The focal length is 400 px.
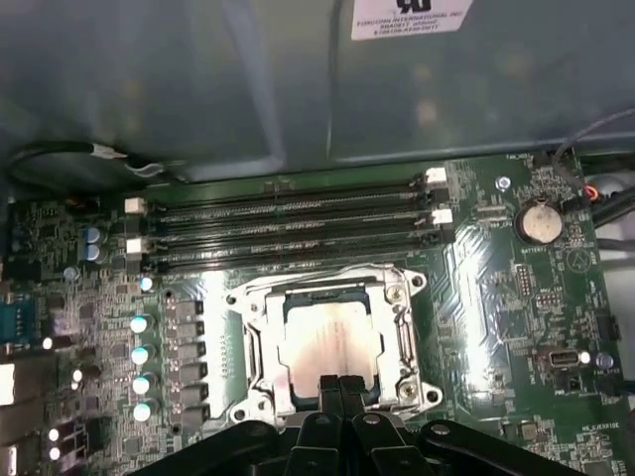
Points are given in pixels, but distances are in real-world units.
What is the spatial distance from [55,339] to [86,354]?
0.016 metres

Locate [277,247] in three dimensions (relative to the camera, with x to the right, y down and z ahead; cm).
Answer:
(-1.9, 0.3, 20.2)

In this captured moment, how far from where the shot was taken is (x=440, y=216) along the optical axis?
0.613ft

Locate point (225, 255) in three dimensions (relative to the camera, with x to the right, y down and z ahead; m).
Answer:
(-0.046, 0.007, 0.201)

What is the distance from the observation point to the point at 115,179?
19.6 centimetres

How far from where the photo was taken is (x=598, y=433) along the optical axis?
0.189 meters

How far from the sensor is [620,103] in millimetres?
166

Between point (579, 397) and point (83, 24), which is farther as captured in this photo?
point (579, 397)

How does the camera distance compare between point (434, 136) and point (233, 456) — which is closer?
point (233, 456)

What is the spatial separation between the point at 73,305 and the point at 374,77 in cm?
18.2

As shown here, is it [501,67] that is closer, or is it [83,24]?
[83,24]

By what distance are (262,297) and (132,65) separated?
0.117m

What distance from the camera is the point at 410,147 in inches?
7.70

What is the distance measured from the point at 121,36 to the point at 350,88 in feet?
0.233

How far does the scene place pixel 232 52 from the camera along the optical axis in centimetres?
11.1

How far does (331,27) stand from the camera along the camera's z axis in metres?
0.103

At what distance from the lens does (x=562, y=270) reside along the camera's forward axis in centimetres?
20.0

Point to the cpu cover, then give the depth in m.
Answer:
[396, 327], 0.191 m
